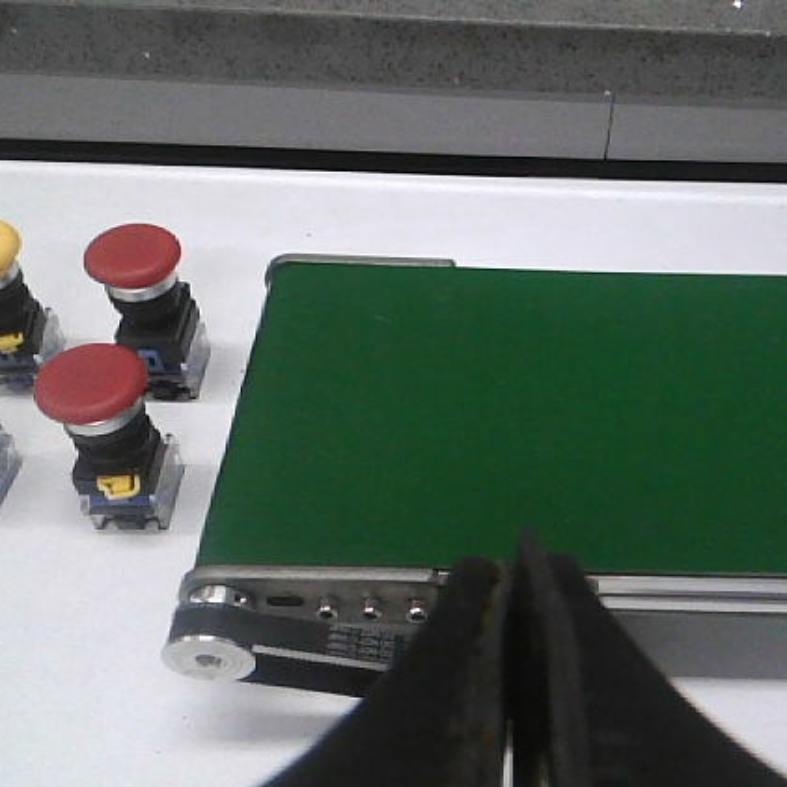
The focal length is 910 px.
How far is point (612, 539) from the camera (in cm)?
30.0
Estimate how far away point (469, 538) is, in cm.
29.8
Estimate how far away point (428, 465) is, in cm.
31.9
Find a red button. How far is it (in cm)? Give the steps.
Location: (133, 256)
Endpoints: (84, 256), (179, 256)
Size in the image = 179 - 84 = 95 px
Actual size: about 3.7 cm
Depth = focal length * actual size / size in the image = 910 * 3.7 / 95 = 35.4 cm
